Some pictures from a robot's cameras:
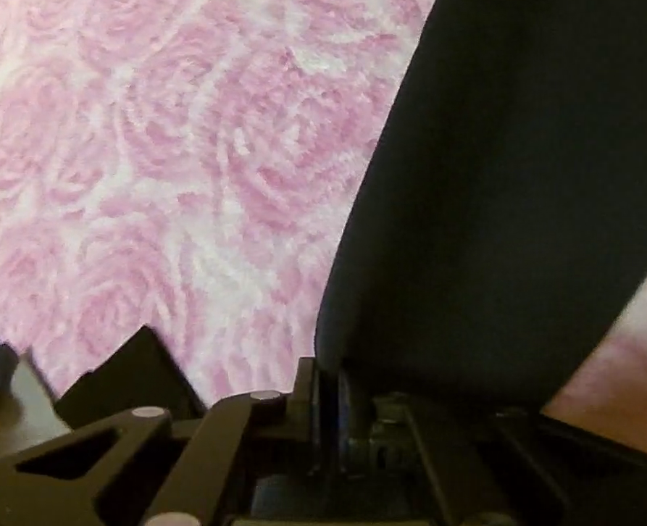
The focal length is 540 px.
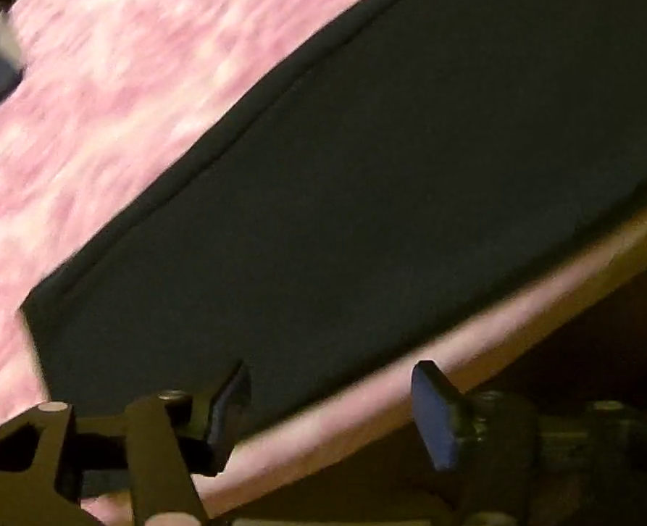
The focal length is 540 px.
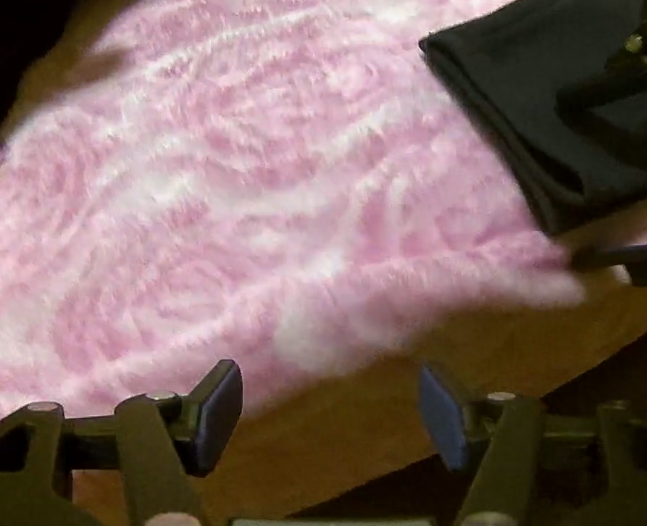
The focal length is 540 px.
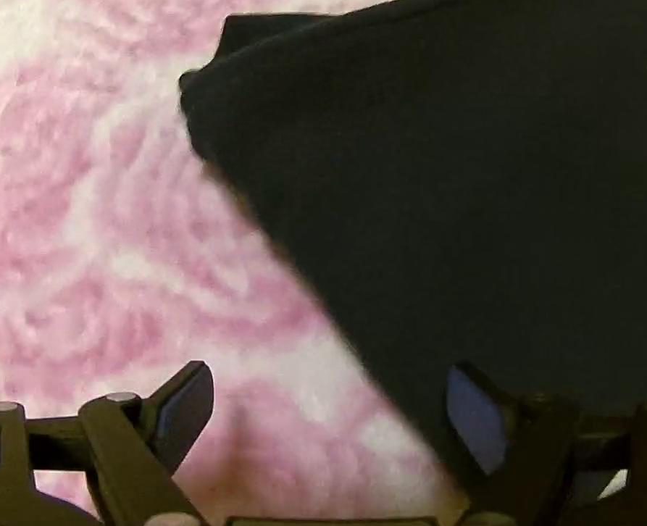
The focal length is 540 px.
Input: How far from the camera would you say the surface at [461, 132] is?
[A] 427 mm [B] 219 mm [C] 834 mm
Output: B
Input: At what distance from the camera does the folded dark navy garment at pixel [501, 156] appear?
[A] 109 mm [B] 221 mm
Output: B
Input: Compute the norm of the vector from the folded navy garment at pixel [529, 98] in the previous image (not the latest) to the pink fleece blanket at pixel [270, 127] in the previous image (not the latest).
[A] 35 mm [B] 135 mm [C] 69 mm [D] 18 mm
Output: B
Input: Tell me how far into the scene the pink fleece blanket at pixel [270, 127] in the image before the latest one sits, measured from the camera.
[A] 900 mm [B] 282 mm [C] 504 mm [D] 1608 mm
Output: B
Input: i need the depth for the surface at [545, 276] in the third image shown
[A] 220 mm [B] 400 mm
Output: A
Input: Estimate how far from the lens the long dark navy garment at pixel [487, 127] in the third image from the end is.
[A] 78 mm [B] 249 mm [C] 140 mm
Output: B
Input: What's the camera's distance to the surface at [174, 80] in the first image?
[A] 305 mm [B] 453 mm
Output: A
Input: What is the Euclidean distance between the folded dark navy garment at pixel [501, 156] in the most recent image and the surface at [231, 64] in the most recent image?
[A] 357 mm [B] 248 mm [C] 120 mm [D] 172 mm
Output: C
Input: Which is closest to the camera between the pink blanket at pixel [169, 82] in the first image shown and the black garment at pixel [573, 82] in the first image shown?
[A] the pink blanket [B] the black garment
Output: B
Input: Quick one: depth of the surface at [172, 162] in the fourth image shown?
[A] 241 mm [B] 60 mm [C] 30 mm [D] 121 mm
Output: A
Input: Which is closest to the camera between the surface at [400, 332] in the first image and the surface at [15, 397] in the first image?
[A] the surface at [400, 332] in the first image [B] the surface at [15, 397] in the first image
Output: A
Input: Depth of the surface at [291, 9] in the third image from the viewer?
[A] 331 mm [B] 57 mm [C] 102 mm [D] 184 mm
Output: A
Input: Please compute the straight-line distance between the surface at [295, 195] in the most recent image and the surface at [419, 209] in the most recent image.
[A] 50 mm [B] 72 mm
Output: A
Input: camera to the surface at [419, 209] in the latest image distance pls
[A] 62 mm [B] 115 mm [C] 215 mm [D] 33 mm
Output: C
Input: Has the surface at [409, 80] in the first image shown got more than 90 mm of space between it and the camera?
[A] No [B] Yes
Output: B
